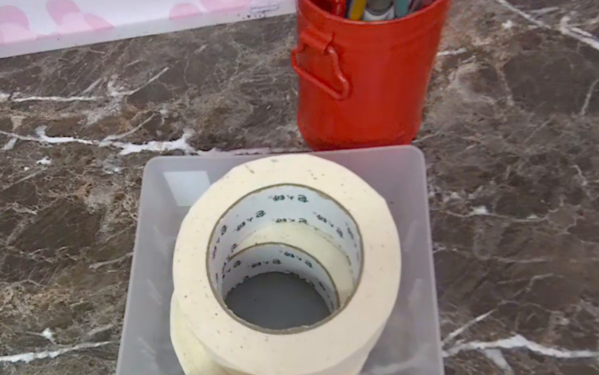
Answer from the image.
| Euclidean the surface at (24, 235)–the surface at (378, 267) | 0.271 meters |
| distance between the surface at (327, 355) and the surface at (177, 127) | 0.239 meters |
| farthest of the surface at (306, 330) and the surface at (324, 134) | the surface at (324, 134) |
